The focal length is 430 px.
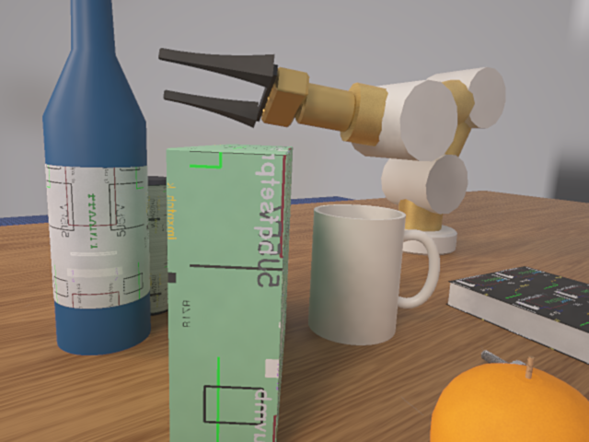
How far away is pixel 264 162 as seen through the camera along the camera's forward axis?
21.1 cm

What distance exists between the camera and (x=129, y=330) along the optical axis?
14.07 inches

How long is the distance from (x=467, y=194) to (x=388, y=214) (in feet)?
4.34

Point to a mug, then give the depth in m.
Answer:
(362, 273), 0.371 m

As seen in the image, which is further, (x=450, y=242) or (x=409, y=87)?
(x=450, y=242)

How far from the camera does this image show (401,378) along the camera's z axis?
33.2 centimetres

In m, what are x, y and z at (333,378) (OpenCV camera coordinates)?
(0.030, 0.120, 0.327)

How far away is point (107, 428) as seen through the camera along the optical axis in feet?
0.86

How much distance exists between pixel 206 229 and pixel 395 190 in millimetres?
566

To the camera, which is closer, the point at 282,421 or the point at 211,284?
the point at 211,284

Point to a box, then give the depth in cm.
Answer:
[226, 289], 22.4 cm

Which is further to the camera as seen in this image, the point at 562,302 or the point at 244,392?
the point at 562,302

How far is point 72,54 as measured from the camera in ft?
1.06

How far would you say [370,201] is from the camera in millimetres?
1327

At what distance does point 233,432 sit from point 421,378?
16.2 cm

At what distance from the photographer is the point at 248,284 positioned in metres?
0.22

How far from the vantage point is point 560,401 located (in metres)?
0.19

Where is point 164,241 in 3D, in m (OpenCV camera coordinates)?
(-0.126, 0.020, 0.416)

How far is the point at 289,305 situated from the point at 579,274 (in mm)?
452
